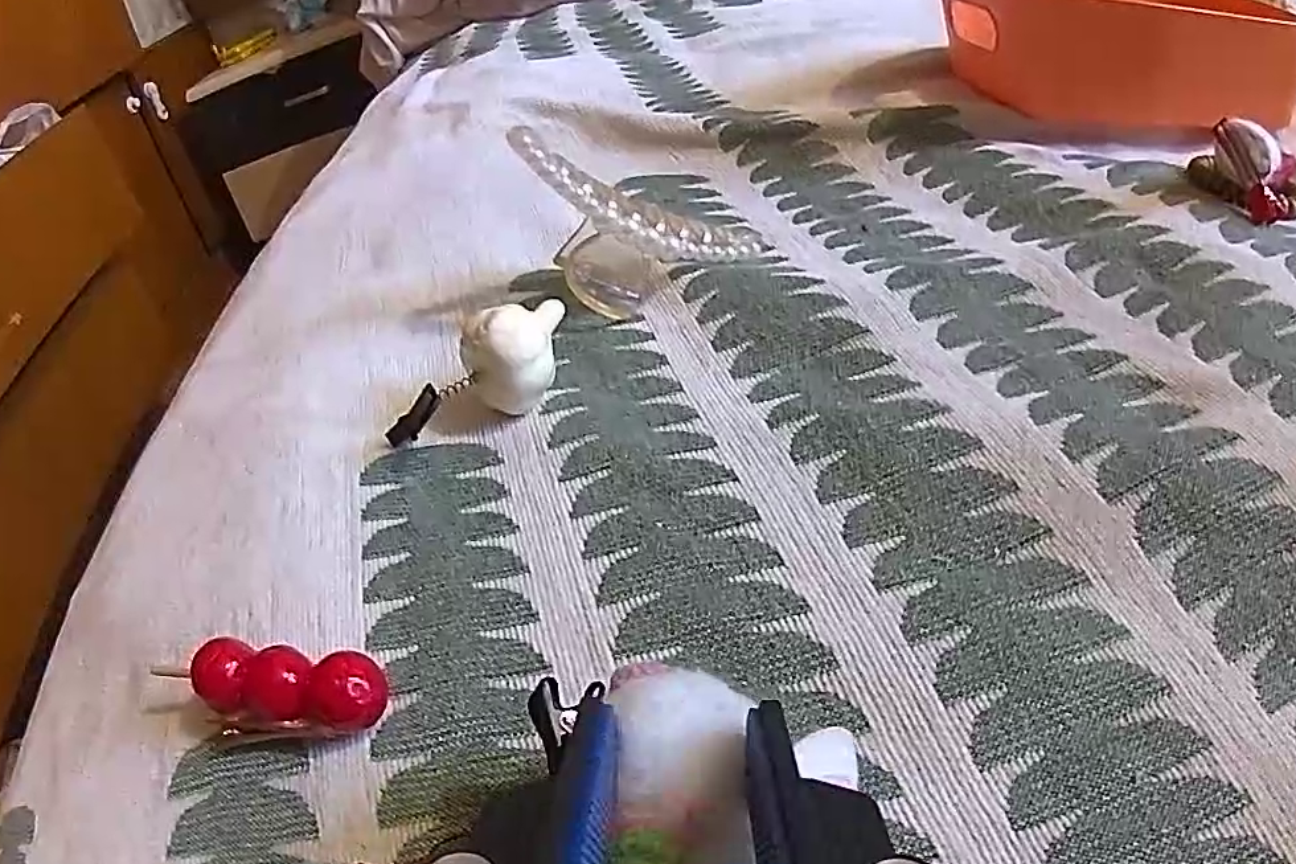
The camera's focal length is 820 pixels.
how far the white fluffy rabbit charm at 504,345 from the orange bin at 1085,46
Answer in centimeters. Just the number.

29.0

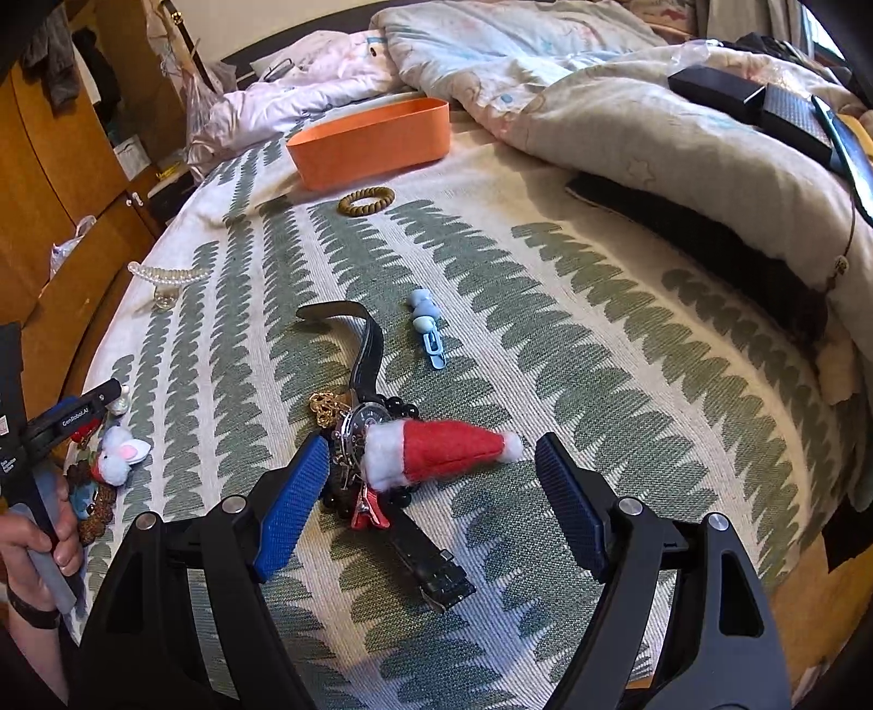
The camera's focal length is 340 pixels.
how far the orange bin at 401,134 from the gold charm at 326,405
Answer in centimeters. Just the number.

30.4

